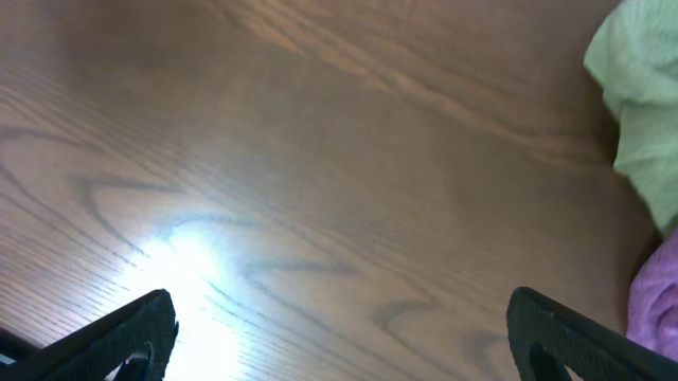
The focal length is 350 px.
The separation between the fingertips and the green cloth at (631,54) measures 14.8 inches.
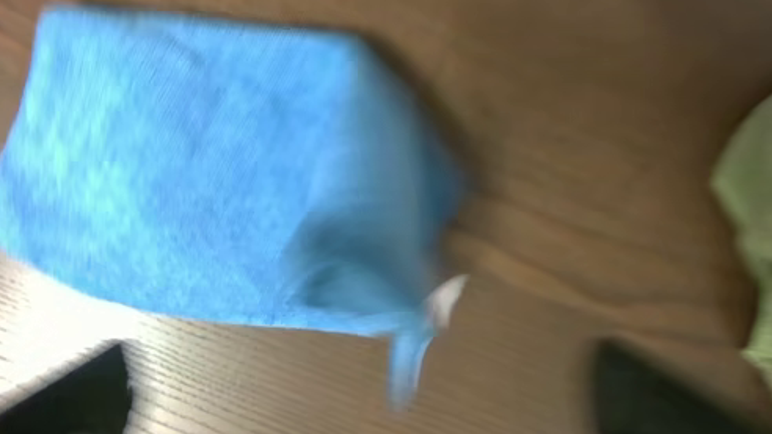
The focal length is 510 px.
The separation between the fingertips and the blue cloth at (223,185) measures 8.4 inches.
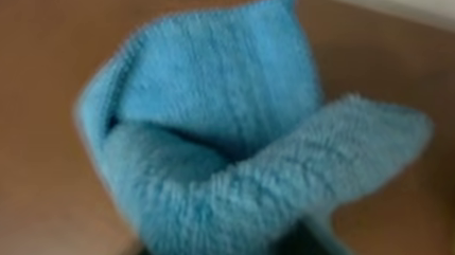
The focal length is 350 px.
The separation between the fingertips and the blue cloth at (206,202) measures 0.6 inches.
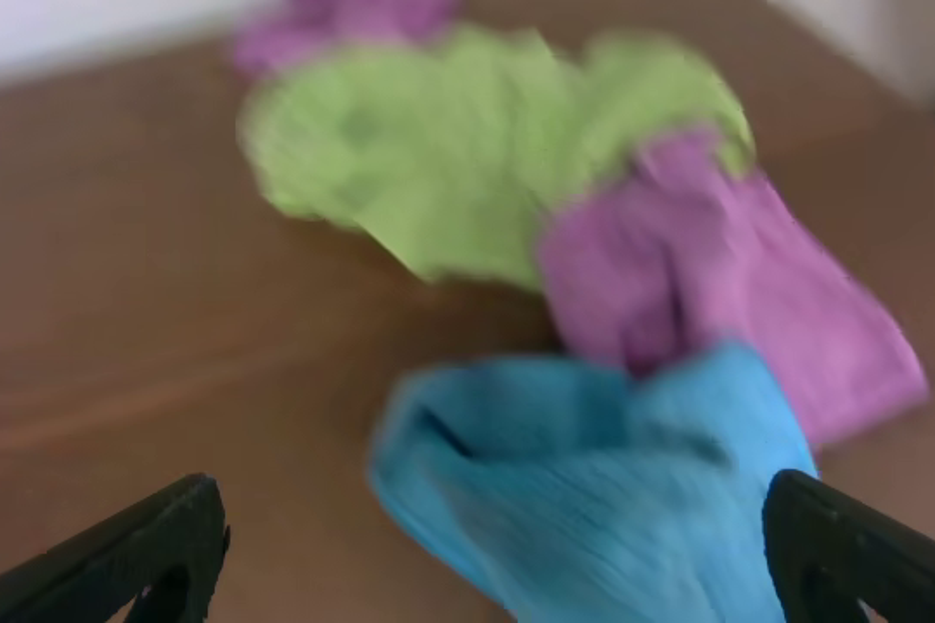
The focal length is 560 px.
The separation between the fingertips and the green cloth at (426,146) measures 10.5 inches.
